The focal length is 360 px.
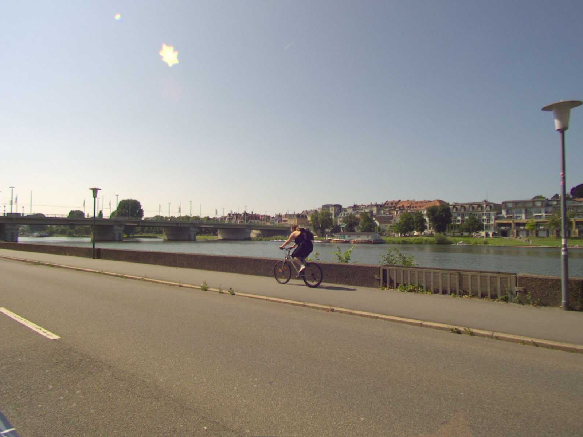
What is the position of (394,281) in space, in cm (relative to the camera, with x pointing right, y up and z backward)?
(265, -159, -966)

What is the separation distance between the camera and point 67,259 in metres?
22.4

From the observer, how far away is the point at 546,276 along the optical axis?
764 centimetres

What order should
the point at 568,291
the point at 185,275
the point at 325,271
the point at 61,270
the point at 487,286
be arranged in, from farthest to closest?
the point at 61,270, the point at 185,275, the point at 325,271, the point at 487,286, the point at 568,291

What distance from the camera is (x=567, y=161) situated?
24.4 feet

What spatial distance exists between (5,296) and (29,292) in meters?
1.01

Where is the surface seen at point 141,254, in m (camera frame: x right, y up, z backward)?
(-7.52, -1.72, -17.73)

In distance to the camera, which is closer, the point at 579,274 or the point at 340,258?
the point at 579,274

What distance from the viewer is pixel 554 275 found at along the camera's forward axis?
299 inches

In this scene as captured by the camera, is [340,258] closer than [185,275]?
Yes

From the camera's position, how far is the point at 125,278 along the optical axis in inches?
497

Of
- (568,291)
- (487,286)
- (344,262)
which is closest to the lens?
(568,291)

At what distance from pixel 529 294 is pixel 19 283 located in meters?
13.6

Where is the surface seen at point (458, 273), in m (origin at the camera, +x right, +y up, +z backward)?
(3.88, -1.25, -8.79)

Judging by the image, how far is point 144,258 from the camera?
661 inches

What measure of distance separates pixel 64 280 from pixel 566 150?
47.0 ft

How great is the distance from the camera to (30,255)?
2683 cm

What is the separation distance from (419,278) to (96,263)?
17414 mm

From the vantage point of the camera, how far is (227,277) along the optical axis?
12634 millimetres

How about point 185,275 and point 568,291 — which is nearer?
point 568,291

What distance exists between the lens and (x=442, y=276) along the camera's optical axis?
8986 mm

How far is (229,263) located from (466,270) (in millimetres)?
7794

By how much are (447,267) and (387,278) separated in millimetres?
1511
